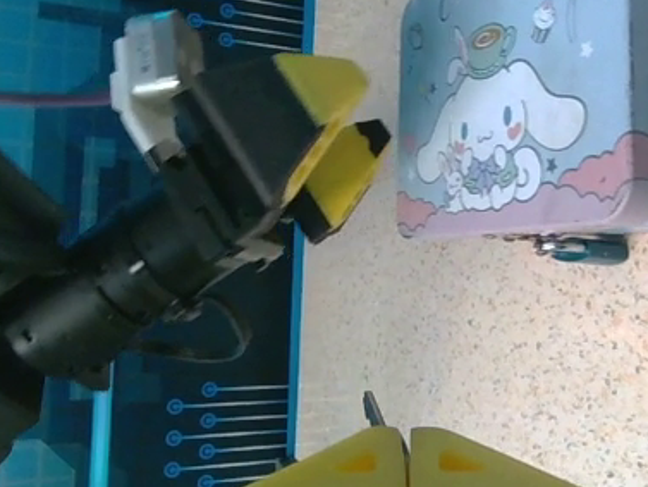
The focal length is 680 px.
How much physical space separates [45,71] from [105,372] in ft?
1.761

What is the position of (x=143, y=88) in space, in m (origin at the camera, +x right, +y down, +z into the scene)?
(-0.084, -0.073, 0.324)

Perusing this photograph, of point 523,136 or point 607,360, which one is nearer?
point 523,136

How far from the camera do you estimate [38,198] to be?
1.030ft

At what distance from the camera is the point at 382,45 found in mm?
587

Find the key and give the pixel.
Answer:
(368, 408)

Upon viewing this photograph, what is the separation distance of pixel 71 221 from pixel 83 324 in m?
0.504

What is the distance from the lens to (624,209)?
200mm

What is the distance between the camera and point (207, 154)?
277 mm

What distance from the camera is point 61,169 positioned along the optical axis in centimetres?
78.9

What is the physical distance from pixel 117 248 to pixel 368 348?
314 millimetres

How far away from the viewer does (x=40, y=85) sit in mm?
781

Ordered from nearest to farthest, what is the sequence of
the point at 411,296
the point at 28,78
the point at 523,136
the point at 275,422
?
the point at 523,136
the point at 411,296
the point at 28,78
the point at 275,422

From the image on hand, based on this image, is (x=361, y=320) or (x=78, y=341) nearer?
(x=78, y=341)

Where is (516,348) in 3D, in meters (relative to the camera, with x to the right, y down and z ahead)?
(0.109, 0.060, 0.375)

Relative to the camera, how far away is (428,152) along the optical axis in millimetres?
325

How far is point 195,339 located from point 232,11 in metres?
0.407

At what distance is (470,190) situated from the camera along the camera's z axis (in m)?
0.286
